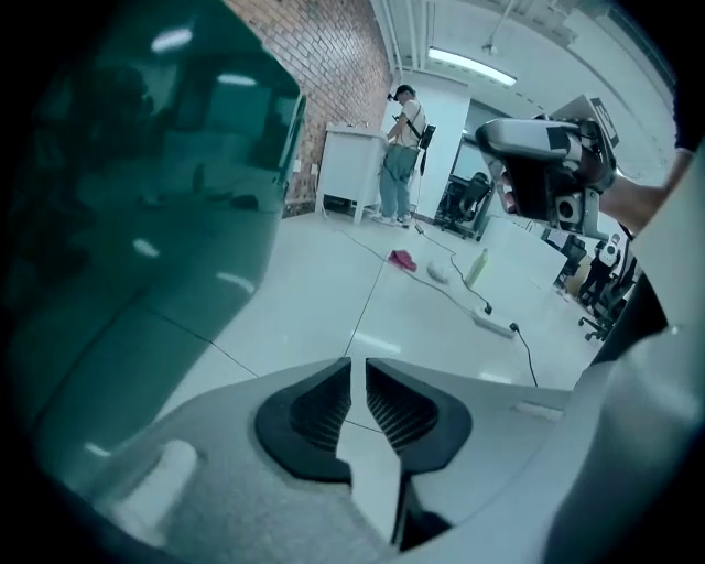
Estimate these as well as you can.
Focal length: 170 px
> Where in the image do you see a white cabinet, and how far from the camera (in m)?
<350, 171>, 1.27 m
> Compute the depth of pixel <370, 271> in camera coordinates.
Close to 0.73 m.
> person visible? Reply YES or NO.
YES
